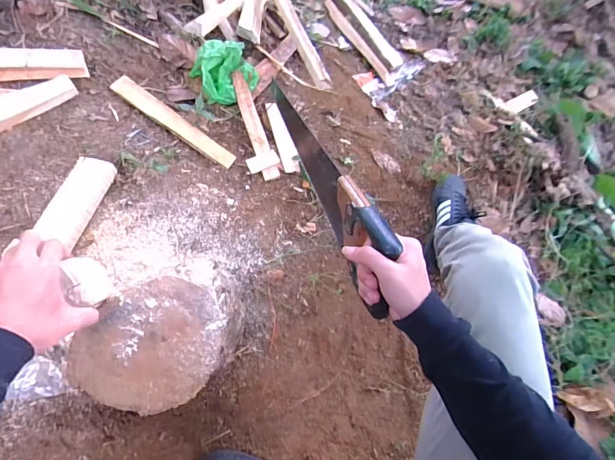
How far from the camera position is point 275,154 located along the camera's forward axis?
0.90 m

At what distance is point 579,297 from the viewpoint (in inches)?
40.07

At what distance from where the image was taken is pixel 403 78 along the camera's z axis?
128.2 cm

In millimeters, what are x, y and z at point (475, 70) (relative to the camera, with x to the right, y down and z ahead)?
(616, -583, 1379)

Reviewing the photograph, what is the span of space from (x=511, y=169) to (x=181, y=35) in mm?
1001

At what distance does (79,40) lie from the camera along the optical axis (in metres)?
0.78

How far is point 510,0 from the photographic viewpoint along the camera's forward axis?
4.880ft

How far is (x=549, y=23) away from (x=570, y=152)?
665 mm

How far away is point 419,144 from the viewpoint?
3.598 feet

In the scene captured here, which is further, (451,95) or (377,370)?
(451,95)

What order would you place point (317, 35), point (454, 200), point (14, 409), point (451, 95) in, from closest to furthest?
point (14, 409), point (454, 200), point (317, 35), point (451, 95)

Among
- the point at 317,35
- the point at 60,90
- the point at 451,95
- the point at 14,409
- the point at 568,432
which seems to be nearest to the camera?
the point at 568,432

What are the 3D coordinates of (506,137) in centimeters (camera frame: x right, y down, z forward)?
(64.5, -30.1, 122.1)

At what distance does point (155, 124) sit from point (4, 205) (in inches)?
12.45

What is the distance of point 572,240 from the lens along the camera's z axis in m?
1.12

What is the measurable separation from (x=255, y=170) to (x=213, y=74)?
27.7cm

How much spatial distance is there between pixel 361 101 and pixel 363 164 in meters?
0.27

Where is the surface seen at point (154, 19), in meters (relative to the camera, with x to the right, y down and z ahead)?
(-0.380, -0.521, 0.932)

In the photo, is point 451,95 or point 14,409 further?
point 451,95

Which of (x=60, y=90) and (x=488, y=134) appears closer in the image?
(x=60, y=90)

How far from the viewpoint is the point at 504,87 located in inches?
54.51

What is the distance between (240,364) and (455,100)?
3.693 feet

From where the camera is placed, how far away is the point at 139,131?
78.0 cm
